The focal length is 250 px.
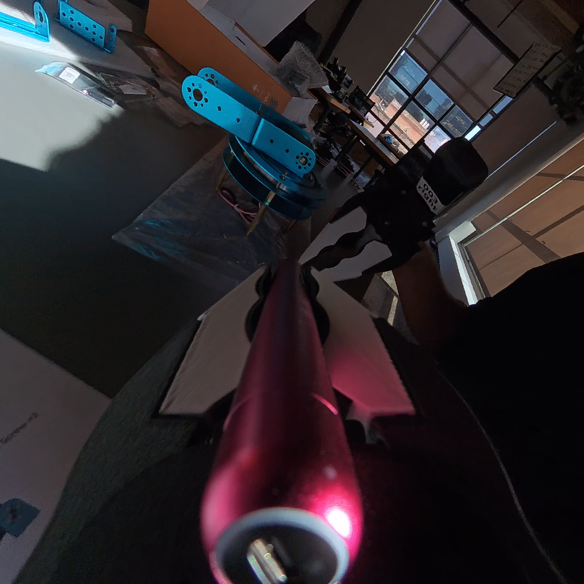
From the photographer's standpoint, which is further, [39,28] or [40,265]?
[39,28]

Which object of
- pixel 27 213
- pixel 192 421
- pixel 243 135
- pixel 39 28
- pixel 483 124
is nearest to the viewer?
pixel 192 421

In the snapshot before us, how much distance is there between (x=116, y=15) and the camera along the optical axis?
376 millimetres

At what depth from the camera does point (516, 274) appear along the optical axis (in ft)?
8.326

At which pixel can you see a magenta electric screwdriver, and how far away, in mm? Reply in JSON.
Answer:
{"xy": [284, 395], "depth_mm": 51}

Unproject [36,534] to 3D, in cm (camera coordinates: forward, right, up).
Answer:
(9.2, -9.6, -9.1)

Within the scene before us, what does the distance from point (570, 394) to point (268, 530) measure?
0.990 ft

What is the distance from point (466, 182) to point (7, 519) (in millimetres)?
314

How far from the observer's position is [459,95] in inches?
189.20

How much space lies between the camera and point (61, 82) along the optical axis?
0.806 feet

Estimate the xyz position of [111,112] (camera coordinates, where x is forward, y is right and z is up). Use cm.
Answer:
(26.4, -19.5, 19.4)

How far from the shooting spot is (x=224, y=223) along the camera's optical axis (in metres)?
0.267

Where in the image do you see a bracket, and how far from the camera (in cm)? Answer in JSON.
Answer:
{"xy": [279, 147], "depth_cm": 23.5}

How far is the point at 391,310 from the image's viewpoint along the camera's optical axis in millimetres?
2196

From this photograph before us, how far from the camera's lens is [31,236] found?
0.150m

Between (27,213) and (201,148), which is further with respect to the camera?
(201,148)

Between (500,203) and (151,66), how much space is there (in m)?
5.660

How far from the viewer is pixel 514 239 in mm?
3077

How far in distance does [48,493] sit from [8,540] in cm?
1.4
